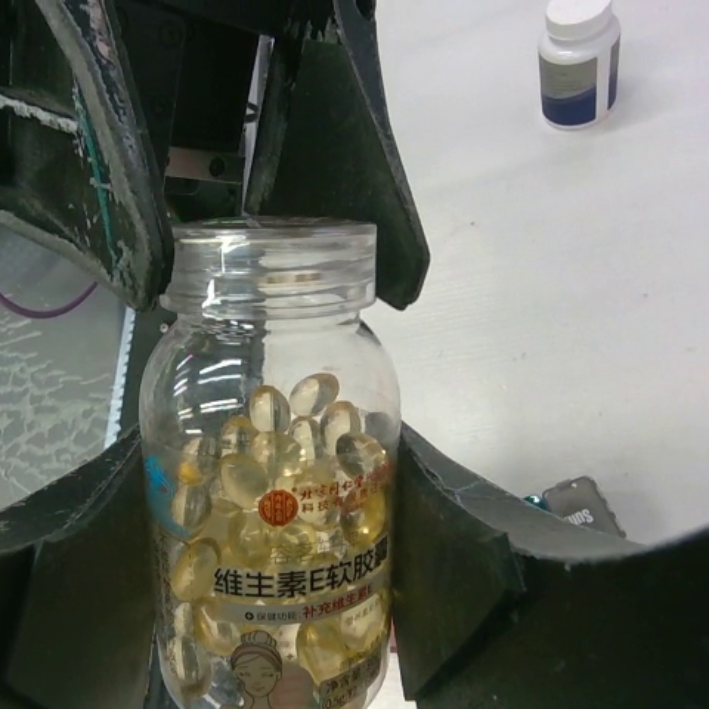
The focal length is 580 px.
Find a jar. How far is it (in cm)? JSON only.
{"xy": [271, 395], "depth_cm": 9.0}
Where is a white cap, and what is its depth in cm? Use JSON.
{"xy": [566, 22], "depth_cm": 36.8}
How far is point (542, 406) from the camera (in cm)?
35.2
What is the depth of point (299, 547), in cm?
9.0
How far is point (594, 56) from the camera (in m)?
0.38
